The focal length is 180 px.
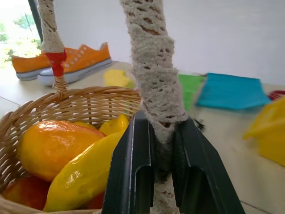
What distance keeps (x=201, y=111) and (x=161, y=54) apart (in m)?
0.358

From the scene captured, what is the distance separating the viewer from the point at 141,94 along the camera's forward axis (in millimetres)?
70

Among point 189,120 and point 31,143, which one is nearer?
point 189,120

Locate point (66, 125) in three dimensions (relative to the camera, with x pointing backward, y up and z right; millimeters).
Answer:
(-213, -24, -90)

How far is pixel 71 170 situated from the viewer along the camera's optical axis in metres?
0.149

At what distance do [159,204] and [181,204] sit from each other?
1.9 cm

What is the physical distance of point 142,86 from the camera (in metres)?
0.068

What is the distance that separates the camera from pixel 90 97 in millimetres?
292

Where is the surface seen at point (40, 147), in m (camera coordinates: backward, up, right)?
(-0.189, -0.045, -0.108)

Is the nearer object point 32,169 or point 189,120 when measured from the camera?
point 189,120

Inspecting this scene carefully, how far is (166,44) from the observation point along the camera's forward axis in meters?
0.067

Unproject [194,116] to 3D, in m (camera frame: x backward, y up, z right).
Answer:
(-0.379, -0.021, 0.116)

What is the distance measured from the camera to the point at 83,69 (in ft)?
2.000

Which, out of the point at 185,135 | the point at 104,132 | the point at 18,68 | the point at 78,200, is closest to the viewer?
the point at 185,135

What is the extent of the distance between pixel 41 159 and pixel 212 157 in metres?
0.185

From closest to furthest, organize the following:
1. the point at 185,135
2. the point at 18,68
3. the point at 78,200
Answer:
the point at 185,135 < the point at 78,200 < the point at 18,68

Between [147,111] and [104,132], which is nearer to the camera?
[147,111]

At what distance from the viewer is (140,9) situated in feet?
0.220

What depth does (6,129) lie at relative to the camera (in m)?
0.201

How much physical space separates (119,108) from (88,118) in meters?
0.055

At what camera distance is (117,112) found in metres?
0.295
